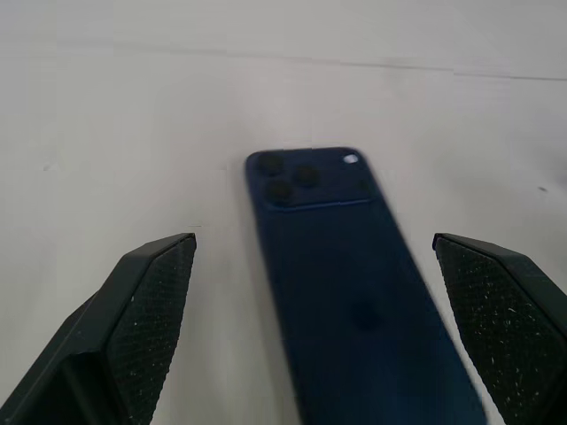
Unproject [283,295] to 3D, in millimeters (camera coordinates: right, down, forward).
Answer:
(0, 32, 139)

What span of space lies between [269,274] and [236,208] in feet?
0.153

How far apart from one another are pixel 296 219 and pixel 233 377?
75 mm

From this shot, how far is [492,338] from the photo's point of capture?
75mm

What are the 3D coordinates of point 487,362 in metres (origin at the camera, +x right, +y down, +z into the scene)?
(0.045, 0.033, 0.076)

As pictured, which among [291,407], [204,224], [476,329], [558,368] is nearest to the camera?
[558,368]

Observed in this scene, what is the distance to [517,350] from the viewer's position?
0.067 metres

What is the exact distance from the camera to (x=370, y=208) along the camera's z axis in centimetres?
18.3

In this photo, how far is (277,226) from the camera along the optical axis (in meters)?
0.163

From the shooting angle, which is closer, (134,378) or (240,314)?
(134,378)

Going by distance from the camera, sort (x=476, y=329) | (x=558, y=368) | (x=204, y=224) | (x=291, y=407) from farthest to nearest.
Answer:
(x=204, y=224), (x=291, y=407), (x=476, y=329), (x=558, y=368)

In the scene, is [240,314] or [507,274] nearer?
[507,274]

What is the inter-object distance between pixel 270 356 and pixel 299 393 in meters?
0.018

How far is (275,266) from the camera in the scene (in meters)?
0.149

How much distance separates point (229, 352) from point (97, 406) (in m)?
0.073

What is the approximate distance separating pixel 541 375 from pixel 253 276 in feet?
0.364

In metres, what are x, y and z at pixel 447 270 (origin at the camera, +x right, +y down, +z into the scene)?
(0.046, 0.016, 0.097)

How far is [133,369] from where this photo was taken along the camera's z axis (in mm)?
64

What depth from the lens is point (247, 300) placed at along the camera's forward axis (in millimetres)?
145

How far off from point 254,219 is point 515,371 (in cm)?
12.5

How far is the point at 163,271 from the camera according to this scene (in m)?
0.079

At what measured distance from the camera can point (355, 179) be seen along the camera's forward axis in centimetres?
19.3

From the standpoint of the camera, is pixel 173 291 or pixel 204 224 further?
pixel 204 224
